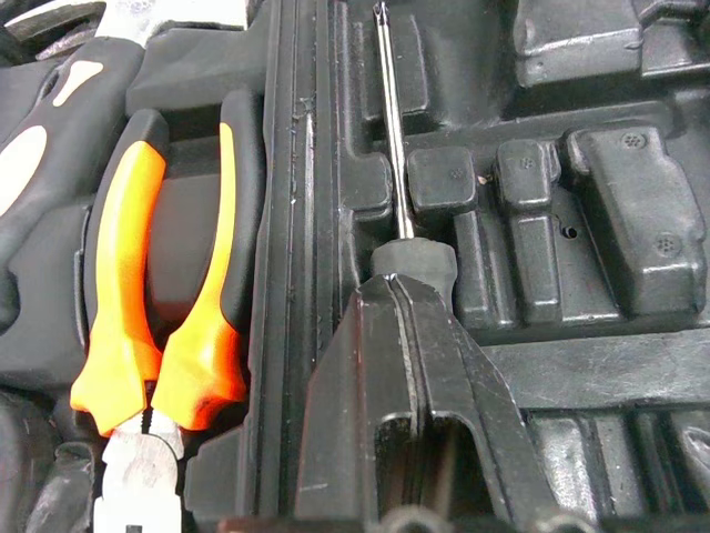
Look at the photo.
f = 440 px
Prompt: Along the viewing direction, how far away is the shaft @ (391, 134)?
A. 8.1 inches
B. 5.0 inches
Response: B

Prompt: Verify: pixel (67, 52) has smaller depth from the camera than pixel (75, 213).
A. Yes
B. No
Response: B

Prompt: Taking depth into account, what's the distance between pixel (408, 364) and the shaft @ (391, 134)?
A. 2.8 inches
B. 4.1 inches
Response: A

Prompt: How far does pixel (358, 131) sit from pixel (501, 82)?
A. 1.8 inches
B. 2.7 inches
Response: A

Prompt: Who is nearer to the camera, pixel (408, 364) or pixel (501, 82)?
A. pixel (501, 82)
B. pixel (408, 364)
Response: B

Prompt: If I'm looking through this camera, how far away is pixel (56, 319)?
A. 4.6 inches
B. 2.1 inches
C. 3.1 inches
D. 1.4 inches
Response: A

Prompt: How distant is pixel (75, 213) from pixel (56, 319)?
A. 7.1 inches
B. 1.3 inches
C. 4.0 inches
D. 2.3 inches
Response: B

